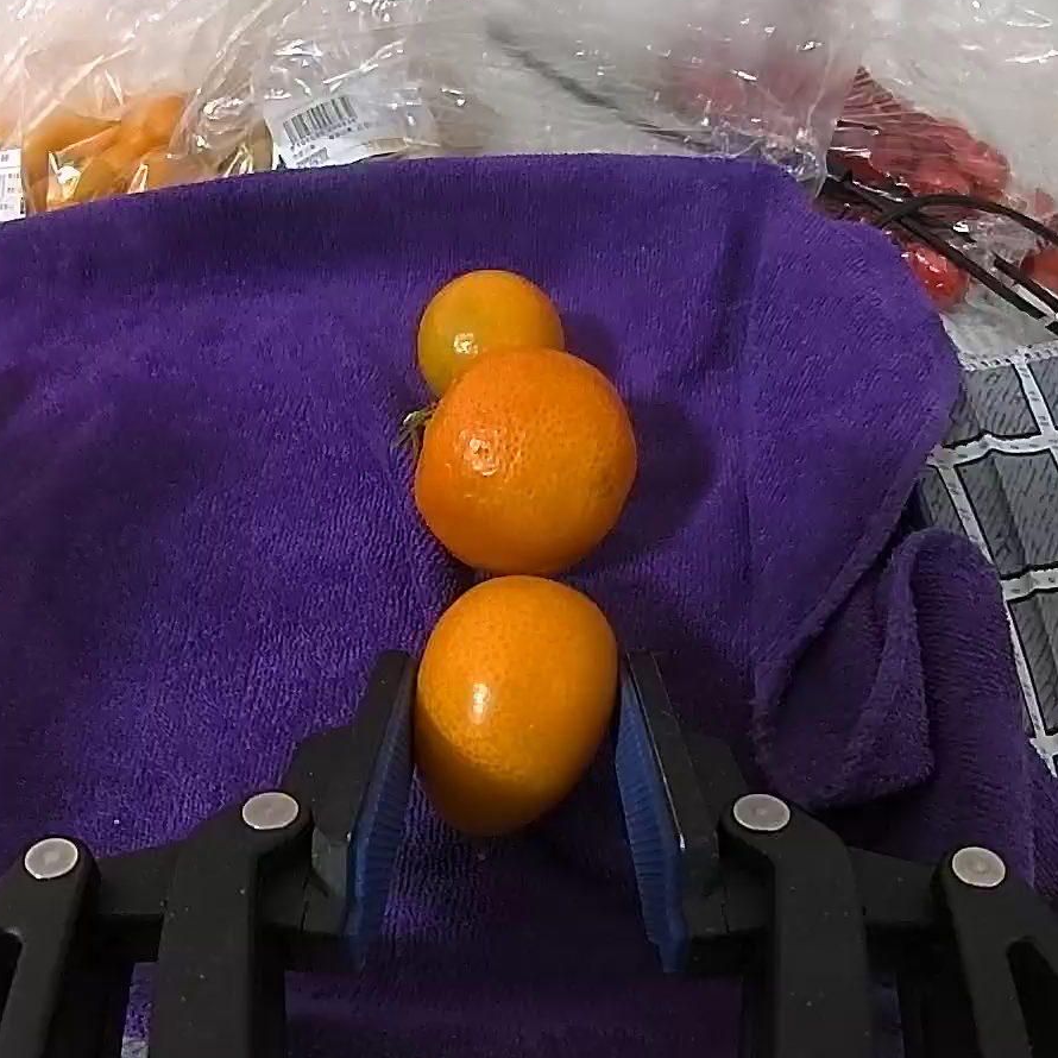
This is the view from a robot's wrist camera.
With col = 1 - int(2 * x / width), which index would the purple towel located at 168,550 get, column 0 or column 1?
Answer: Column 1
If the arm reached for the image centre instead of the purple towel located at 168,550, which way would it be off from the purple towel located at 168,550, right or left?
Answer: Right
